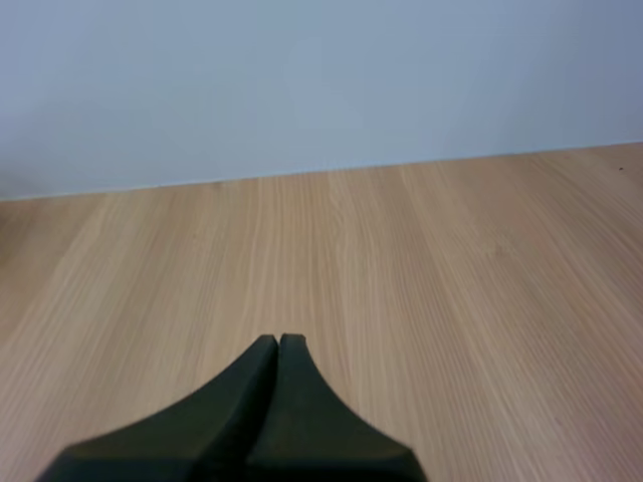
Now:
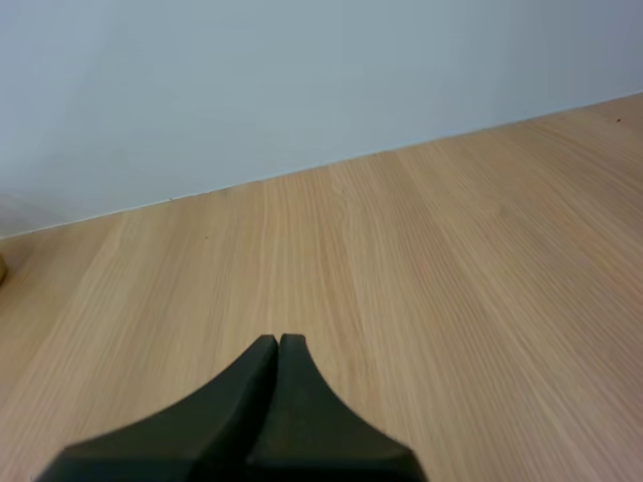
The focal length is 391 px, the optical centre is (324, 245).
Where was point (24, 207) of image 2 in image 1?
out of view
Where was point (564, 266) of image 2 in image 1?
[553, 324]
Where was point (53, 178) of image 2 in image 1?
[34, 148]
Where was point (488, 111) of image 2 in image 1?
[496, 139]
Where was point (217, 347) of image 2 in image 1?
[197, 366]
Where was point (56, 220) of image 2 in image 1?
[34, 191]
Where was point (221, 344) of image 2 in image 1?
[201, 363]
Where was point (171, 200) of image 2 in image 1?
[160, 186]
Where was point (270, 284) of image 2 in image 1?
[258, 301]
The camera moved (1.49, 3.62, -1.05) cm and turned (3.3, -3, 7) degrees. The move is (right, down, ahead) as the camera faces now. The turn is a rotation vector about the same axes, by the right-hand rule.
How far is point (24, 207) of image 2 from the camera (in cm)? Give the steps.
Match in image 1: out of view, so can't triangulate
Depth ≈ 47.9 cm
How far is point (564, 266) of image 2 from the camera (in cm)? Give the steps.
Match in image 1: (553, 324)
Lens distortion: small
Without the rotation = (553, 324) rotated by (-3.3, 3, -7) degrees = (594, 320)
Disparity in y = 320 − 266 = 54 px
Pixels from centre = 320 − 245 = 75 px
Depth = (focal length × move down − pixels from centre × move ahead) / disparity = (391 × 3.62 − 75 × (-1.05)) / 54 = (1415.42 − (-78.75)) / 54 = 1494.17 / 54 = 27.7 cm
